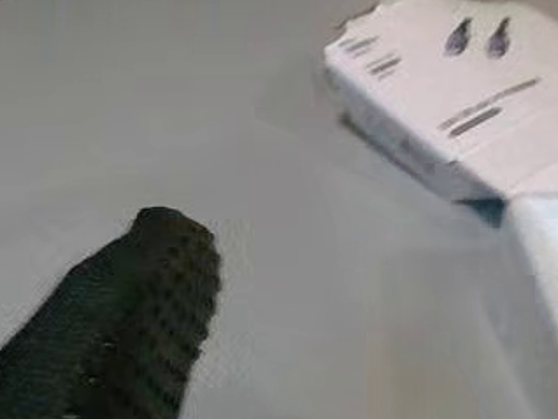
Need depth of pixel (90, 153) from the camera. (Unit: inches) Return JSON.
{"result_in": 10.5}

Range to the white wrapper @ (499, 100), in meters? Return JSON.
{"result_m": 0.237}

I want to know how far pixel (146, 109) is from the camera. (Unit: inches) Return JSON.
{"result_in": 11.6}

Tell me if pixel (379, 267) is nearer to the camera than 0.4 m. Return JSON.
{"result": true}

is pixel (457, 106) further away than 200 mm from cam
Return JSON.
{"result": true}

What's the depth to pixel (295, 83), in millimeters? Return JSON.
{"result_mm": 312}

